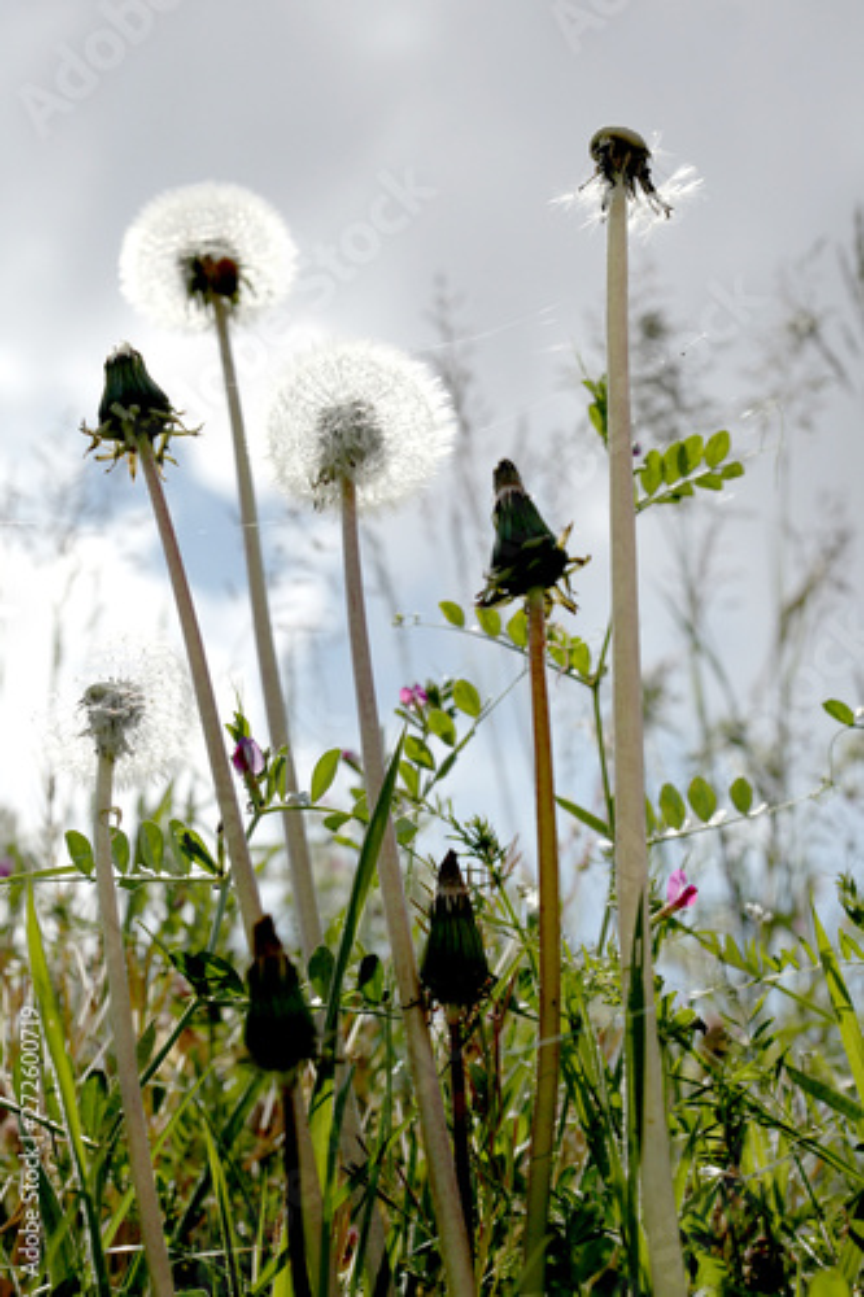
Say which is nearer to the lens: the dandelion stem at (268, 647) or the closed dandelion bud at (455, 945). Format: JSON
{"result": "closed dandelion bud"}

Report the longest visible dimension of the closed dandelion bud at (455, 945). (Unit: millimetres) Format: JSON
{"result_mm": 31}

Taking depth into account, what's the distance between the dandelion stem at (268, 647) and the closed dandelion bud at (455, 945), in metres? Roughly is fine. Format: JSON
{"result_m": 0.14}

